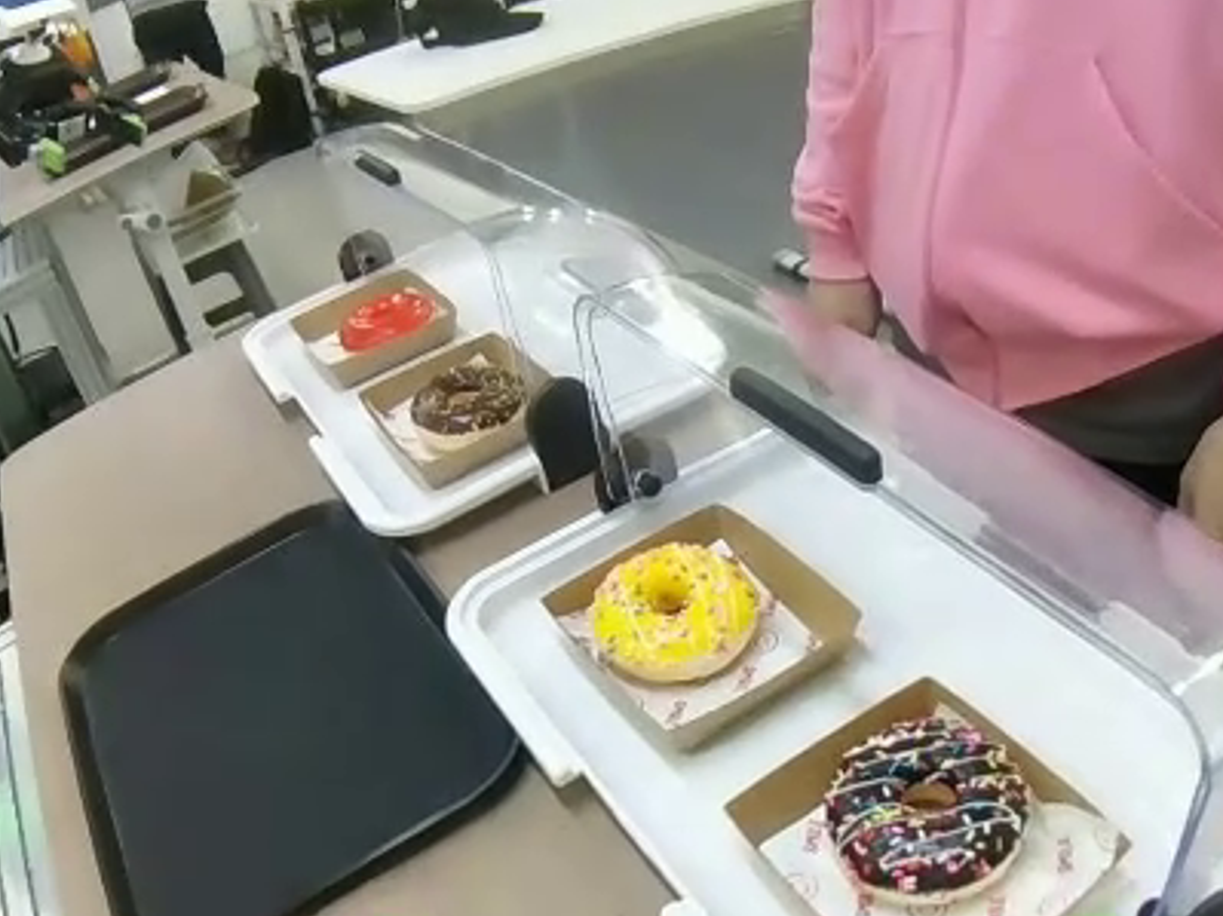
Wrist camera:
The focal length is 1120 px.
Prompt: How far should the jaws open to grab the yellow donut near (672, 617), in centimeters?
Response: approximately 9.4 centimetres

